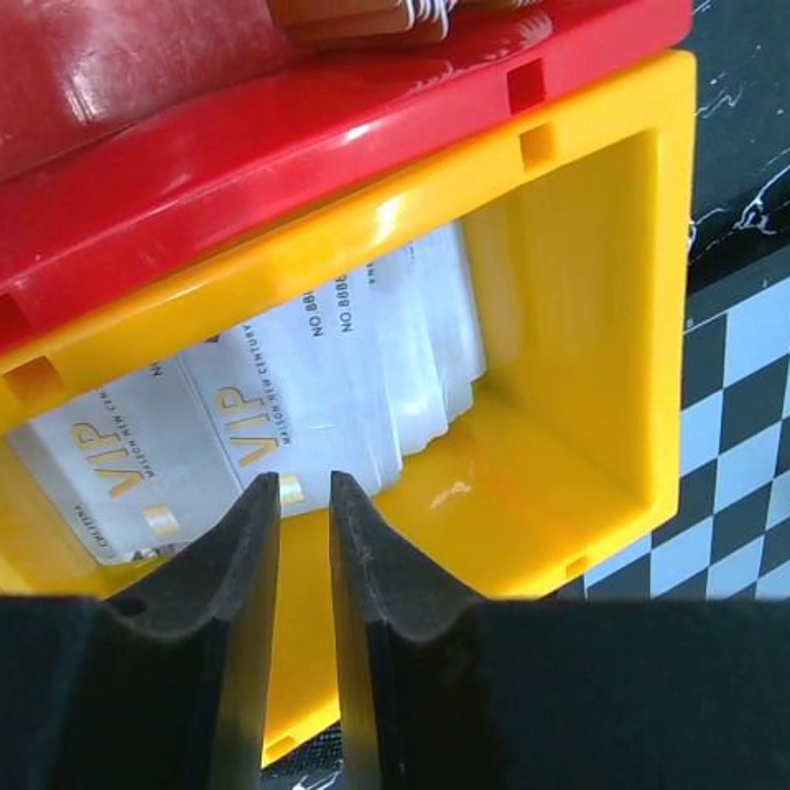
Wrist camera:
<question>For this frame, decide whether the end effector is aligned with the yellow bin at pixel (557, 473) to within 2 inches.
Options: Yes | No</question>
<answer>No</answer>
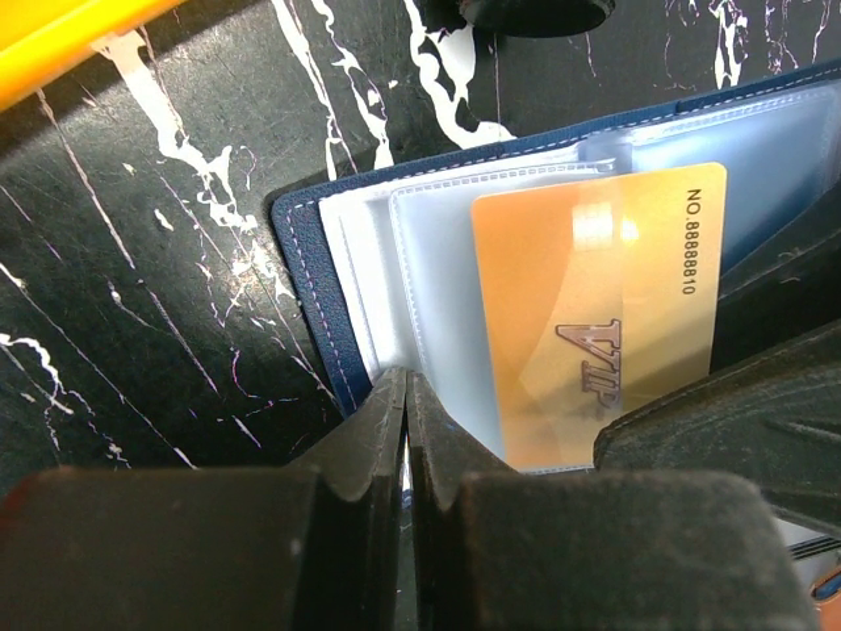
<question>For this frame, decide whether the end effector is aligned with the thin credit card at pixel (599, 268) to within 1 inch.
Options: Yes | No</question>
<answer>No</answer>
